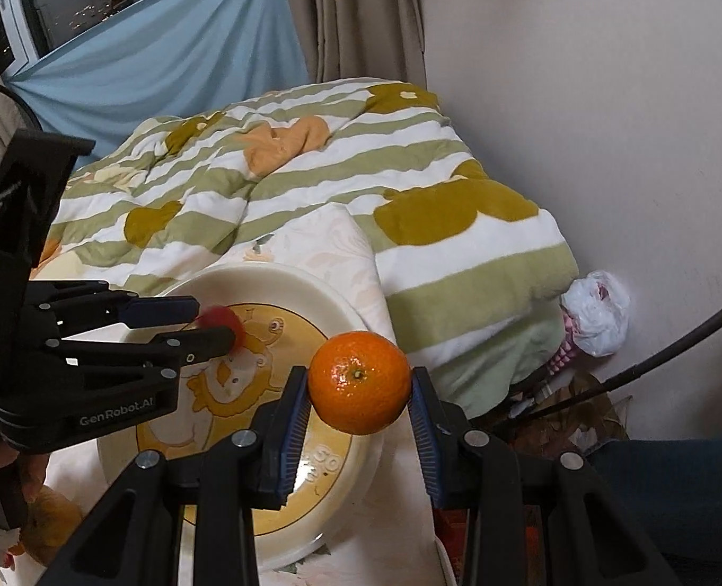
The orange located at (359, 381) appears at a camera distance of 0.100 m.
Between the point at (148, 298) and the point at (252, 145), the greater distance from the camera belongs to the point at (252, 145).
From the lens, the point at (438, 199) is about 0.420 m away.
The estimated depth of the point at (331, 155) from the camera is 0.668 m.
